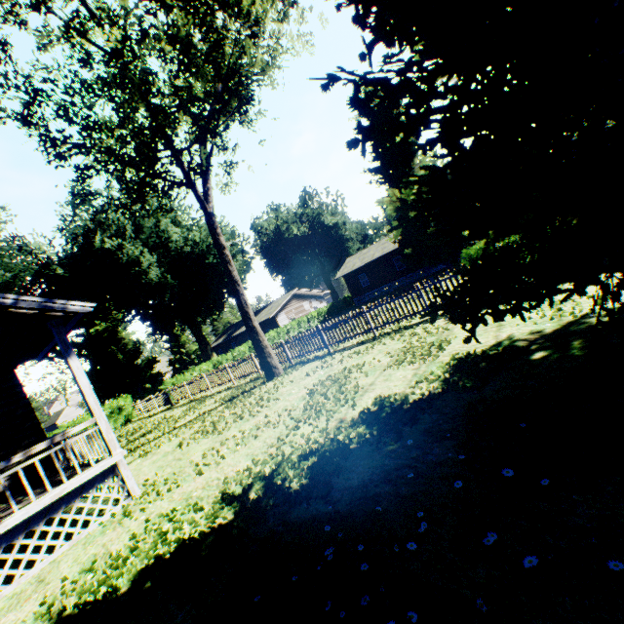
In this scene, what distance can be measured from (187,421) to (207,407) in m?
1.62

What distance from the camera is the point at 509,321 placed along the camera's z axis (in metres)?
7.32

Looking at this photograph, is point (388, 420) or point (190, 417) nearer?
point (388, 420)

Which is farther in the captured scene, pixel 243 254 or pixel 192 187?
pixel 243 254

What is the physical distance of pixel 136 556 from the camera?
4.59 metres

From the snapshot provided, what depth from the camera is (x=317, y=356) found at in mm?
15148

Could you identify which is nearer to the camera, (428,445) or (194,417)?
(428,445)

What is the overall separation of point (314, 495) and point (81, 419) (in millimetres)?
27634

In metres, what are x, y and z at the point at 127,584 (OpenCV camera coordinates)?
(-2.38, 3.52, 4.03)

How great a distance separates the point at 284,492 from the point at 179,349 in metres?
59.6

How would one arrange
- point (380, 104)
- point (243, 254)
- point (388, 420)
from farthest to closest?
point (243, 254) → point (388, 420) → point (380, 104)

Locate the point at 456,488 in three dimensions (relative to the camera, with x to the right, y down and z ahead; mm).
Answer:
(1429, 1747, 3080)

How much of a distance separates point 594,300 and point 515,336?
86.2 inches

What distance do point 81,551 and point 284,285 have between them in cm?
6031

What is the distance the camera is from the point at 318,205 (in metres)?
55.1

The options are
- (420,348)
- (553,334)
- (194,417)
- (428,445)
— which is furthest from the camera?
(194,417)

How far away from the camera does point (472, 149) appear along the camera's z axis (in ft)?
12.8

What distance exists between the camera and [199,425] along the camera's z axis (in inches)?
470

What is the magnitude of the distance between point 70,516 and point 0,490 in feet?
16.4

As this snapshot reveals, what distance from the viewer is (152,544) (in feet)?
15.1

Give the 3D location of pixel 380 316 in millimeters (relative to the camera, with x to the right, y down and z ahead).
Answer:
(2905, 185, 13188)

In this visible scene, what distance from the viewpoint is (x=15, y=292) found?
30828 mm

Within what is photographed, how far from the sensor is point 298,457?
528 centimetres
